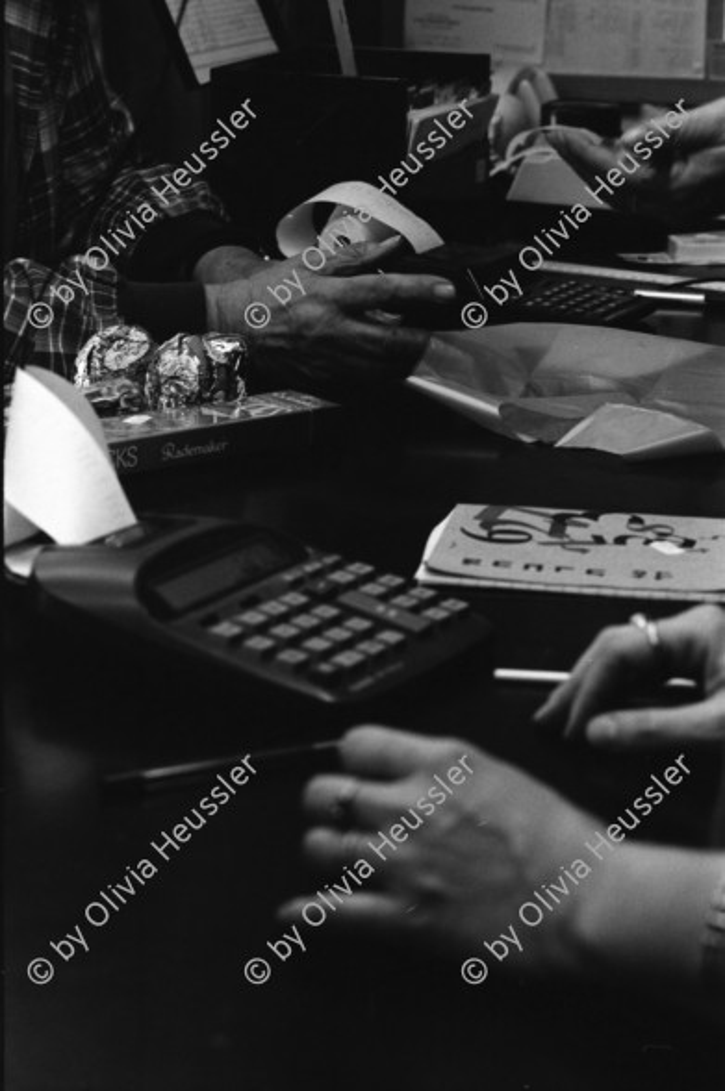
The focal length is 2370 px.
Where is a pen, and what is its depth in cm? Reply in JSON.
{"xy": [206, 769], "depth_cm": 104.4}
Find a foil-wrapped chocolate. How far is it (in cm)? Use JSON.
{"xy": [115, 369], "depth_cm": 157.5}
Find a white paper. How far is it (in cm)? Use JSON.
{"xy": [364, 230], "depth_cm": 192.0}
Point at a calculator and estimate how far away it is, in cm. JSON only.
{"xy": [262, 606], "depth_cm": 111.2}
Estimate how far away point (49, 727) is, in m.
1.091
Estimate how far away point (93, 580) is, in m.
1.118
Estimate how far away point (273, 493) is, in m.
1.461
